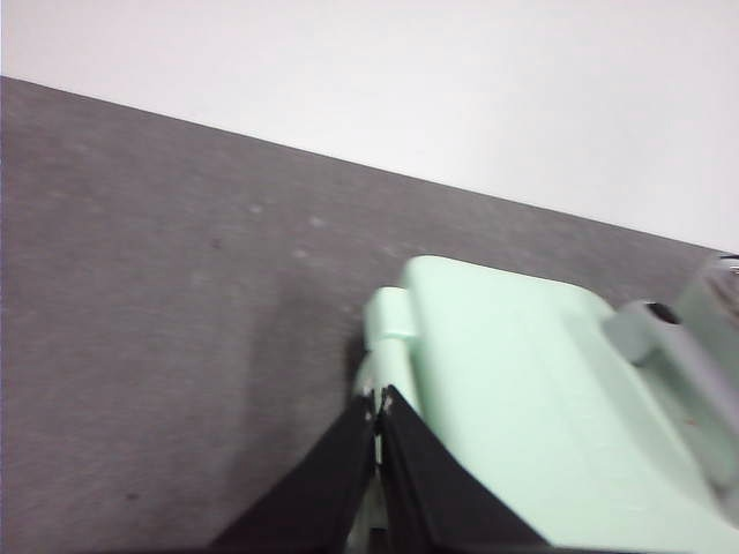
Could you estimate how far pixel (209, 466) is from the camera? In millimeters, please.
288 millimeters
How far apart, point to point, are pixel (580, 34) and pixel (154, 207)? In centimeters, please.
54.4 centimeters
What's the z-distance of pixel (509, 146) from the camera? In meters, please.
0.737 meters
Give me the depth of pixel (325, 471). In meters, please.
0.083 meters
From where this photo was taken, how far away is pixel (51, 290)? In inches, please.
14.1 inches
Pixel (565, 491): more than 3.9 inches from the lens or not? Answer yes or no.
yes
